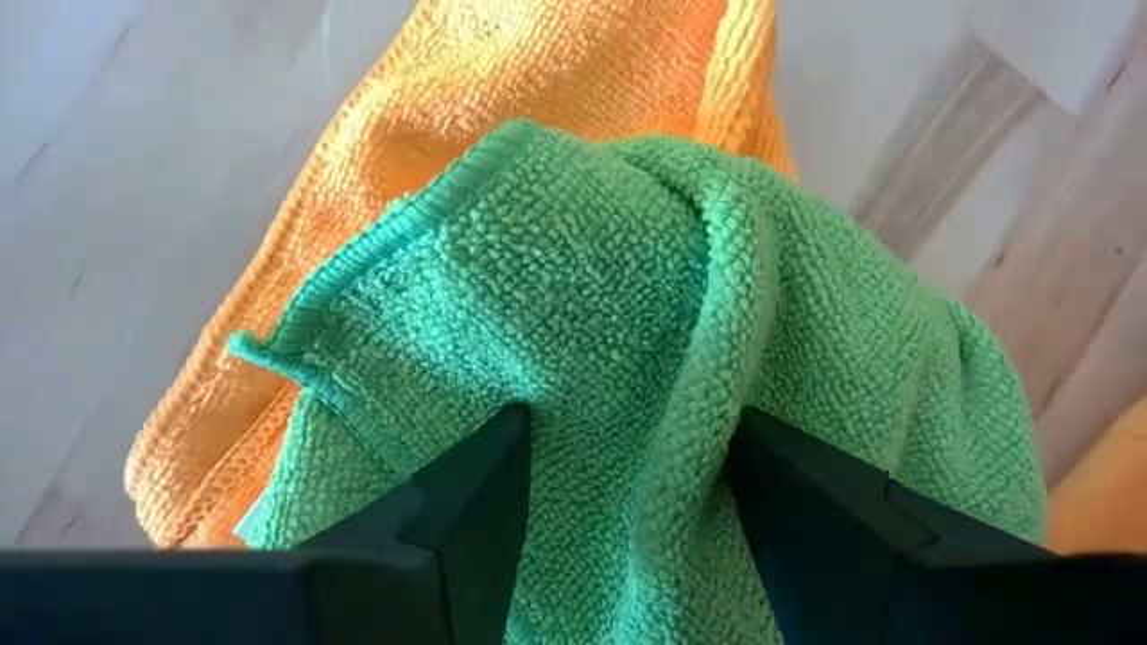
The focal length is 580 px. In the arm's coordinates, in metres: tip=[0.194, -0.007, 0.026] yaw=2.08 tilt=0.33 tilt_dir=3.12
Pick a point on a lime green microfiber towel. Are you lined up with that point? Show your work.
Lime green microfiber towel: pixel (610, 287)
Where the gripper would land: (632, 429)
Gap right in the image ≈ -0.007 m
Gap up in the image ≈ 0.027 m
Image right, in the arm's axes = (cos(yaw), sin(yaw)) = (cos(2.08), sin(2.08)) = (-0.487, 0.873)
Image up, in the arm's axes = (-sin(yaw), cos(yaw)) = (-0.873, -0.487)
Move = gap right * image right + gap up * image up = -0.007 * (-0.487, 0.873) + 0.027 * (-0.873, -0.487) = (-0.020, -0.019) m
Target = tip + move = (0.194, -0.007) + (-0.020, -0.019) = (0.174, -0.026) m
Distance to move = sqrt((-0.020)^2 + (-0.019)^2) = 0.028 m
Lined up (within 0.02 m)? 0.028 >= 0.02, so no
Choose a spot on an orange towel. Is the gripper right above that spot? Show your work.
Orange towel: pixel (448, 108)
Where the gripper would land: (632, 429)
Gap right in the image ≈ -0.033 m
Gap up in the image ≈ 0.063 m
Image right, in the arm's axes = (cos(yaw), sin(yaw)) = (cos(2.08), sin(2.08)) = (-0.487, 0.873)
Image up, in the arm's axes = (-sin(yaw), cos(yaw)) = (-0.873, -0.487)
Move = gap right * image right + gap up * image up = -0.033 * (-0.487, 0.873) + 0.063 * (-0.873, -0.487) = (-0.039, -0.059) m
Target = tip + move = (0.194, -0.007) + (-0.039, -0.059) = (0.155, -0.066) m
Distance to move = sqrt((-0.039)^2 + (-0.059)^2) = 0.071 m
Lined up (within 0.02 m)? 0.071 >= 0.02, so no
